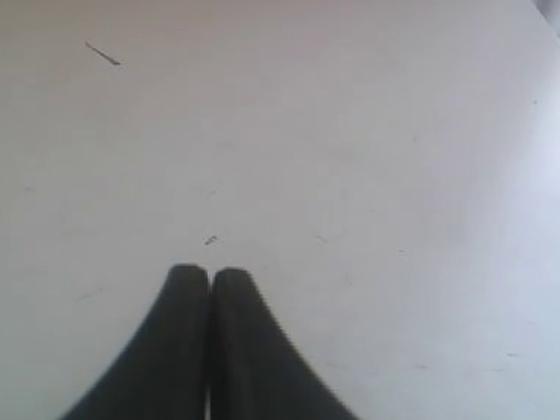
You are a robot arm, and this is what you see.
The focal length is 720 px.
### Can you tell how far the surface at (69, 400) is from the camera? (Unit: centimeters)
~28.9 cm

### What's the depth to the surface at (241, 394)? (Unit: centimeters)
~8.1 cm

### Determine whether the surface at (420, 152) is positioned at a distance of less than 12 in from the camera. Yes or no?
no

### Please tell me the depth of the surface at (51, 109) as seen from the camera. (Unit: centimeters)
~42.0 cm

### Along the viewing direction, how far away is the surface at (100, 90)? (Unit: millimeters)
~442 mm

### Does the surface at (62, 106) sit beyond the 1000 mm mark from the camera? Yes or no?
no

